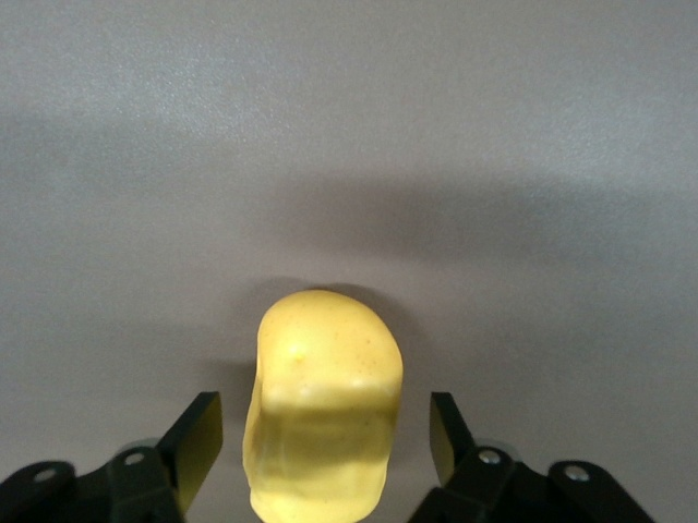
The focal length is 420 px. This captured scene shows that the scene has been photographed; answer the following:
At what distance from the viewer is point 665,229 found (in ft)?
0.537

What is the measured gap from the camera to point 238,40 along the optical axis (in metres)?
0.151

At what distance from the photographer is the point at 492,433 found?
0.186 meters

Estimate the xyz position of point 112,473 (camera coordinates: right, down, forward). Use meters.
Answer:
(-0.059, 0.051, 0.104)

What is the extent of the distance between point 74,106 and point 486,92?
0.153 m

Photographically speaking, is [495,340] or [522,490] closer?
[522,490]

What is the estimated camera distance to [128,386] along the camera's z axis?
0.604 ft

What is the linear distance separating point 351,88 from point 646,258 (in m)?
0.133

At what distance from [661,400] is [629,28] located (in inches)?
5.91

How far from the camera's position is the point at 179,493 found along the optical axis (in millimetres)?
117

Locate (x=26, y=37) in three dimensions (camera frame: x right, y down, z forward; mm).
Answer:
(-118, -83, 152)

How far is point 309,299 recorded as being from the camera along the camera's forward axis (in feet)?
0.481

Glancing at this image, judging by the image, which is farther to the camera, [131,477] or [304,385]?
[304,385]

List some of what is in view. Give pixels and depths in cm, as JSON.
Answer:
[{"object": "potato", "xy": [324, 404], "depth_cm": 12.9}]

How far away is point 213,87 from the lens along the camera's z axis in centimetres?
15.5

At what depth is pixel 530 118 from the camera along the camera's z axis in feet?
0.509

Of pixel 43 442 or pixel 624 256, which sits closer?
pixel 624 256

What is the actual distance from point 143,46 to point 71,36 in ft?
0.085
